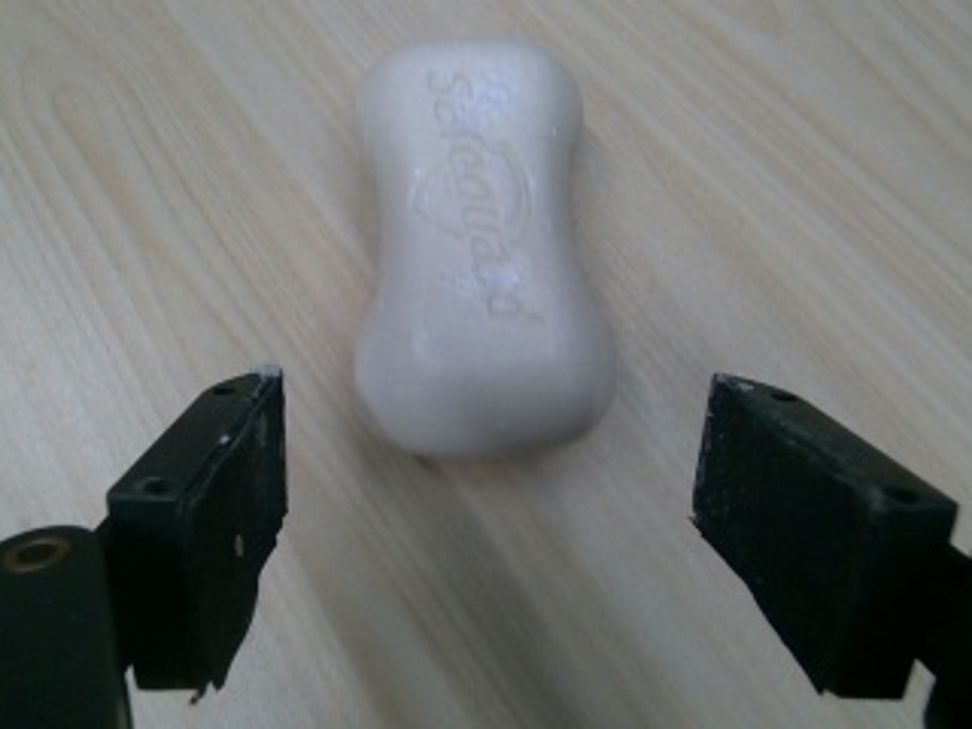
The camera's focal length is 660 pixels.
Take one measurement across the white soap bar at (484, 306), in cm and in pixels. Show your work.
Real span ≈ 8.7 cm
Endpoints: (484, 41), (484, 454)
Apparent span = 454 − 41 = 413 px
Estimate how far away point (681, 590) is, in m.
0.136
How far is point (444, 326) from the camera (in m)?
0.123
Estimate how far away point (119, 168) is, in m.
0.163
